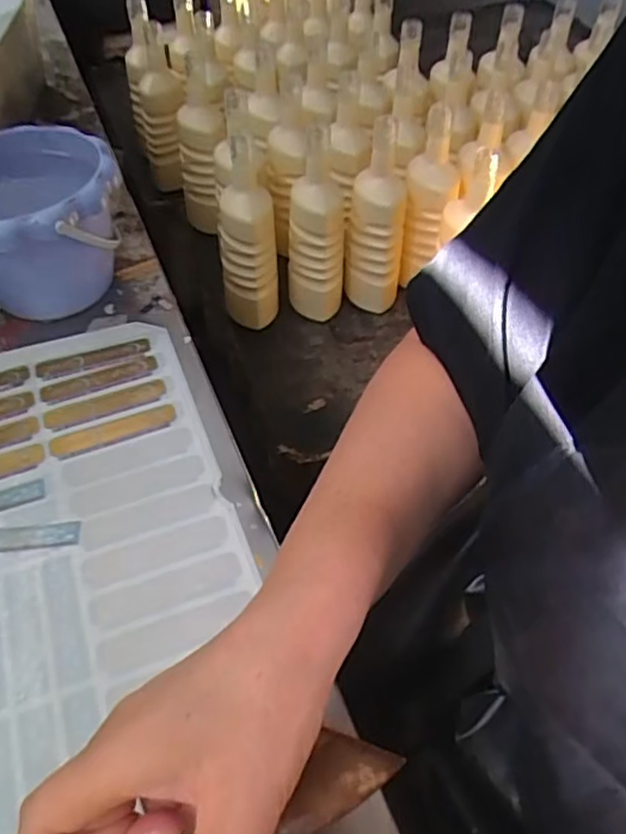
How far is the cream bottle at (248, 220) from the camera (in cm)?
88.6
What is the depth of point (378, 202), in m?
0.868
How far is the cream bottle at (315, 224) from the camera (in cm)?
88.5
